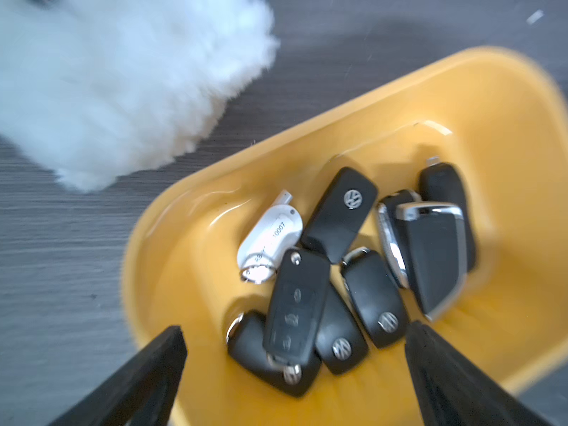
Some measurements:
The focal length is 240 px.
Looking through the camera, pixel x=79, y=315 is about 16.8cm away.
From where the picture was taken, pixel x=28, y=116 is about 9.7cm away.
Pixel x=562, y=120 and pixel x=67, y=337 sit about 32.2cm from each other.
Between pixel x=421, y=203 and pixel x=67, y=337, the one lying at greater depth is pixel x=67, y=337.
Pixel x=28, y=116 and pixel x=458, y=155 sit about 24.1cm from each other.
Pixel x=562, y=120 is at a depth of 11.8cm.
